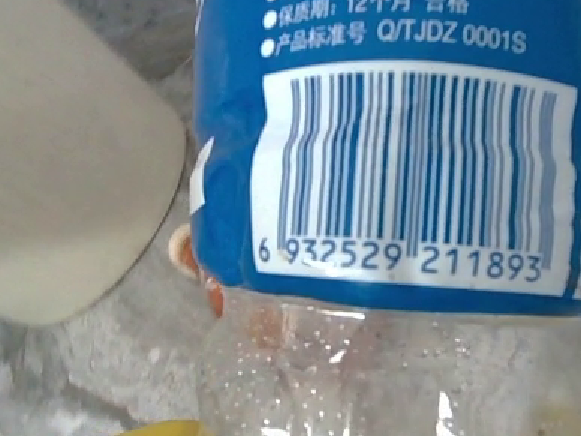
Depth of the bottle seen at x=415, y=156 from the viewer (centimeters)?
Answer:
Somewhere near 5.6 cm.
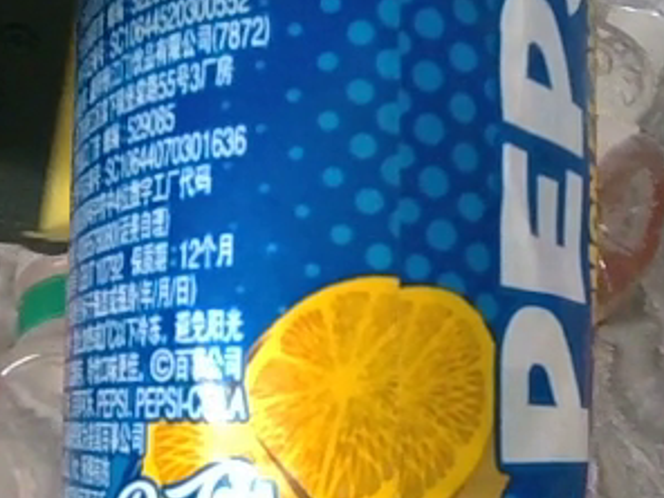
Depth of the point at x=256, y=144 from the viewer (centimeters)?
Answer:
Somewhere near 6.8 cm.
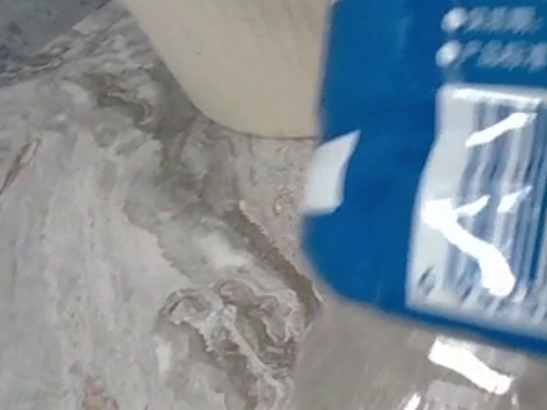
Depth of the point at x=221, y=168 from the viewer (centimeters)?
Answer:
Somewhere near 43.4 cm.
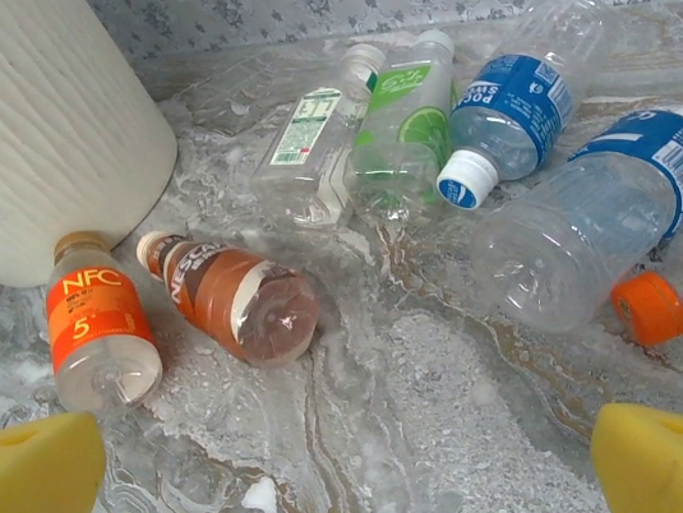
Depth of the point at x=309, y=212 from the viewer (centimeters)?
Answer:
Somewhere near 33.5 cm.
